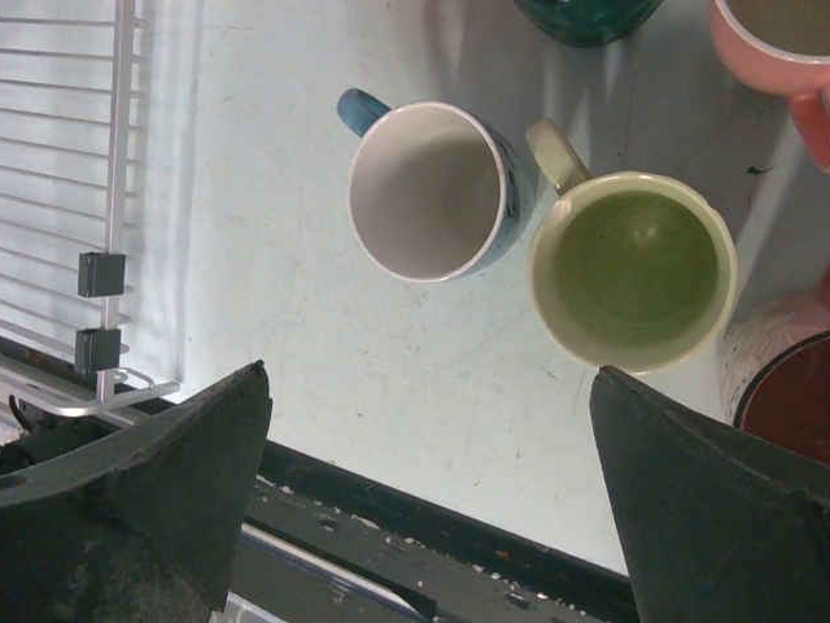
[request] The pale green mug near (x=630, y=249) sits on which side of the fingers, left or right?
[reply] The side of the gripper that the pale green mug near (x=630, y=249) is on is the right.
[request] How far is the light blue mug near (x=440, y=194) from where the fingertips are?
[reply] The light blue mug near (x=440, y=194) lies roughly 208 mm from the fingertips.
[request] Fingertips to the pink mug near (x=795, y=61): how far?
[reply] Straight-line range from the fingertips to the pink mug near (x=795, y=61): 171 mm.
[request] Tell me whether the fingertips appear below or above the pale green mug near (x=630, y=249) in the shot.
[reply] The fingertips appear below the pale green mug near (x=630, y=249) in the shot.
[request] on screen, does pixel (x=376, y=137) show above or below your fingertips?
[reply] In the picture, pixel (x=376, y=137) is above the fingertips.
